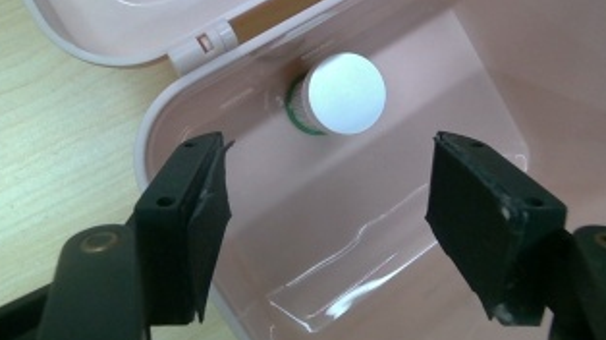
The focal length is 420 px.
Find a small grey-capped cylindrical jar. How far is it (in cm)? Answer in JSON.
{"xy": [336, 95], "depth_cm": 20.1}
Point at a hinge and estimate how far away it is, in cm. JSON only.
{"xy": [209, 45], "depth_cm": 11.8}
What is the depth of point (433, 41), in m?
0.275
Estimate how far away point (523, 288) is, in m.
0.073
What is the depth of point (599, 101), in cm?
22.5
